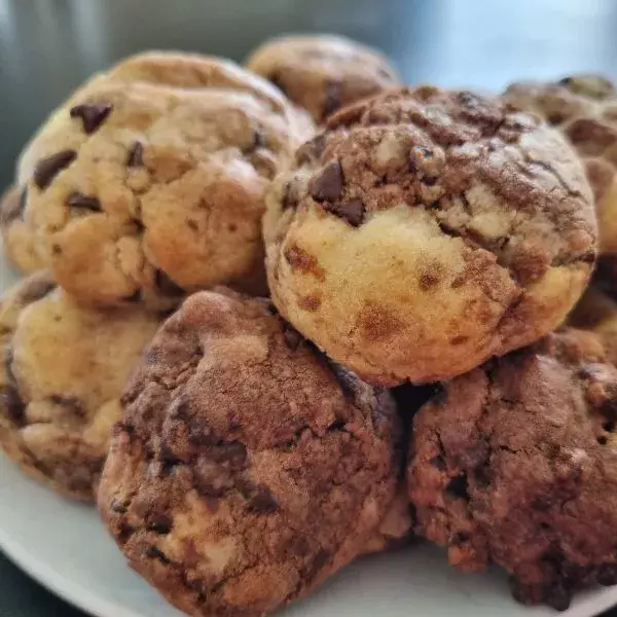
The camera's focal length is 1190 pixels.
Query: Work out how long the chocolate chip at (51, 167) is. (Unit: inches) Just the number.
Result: 0.4
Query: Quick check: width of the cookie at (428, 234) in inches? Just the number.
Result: 2.3
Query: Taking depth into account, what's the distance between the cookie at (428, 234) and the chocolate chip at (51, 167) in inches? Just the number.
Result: 3.4
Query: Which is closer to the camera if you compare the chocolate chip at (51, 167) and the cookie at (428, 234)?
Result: cookie
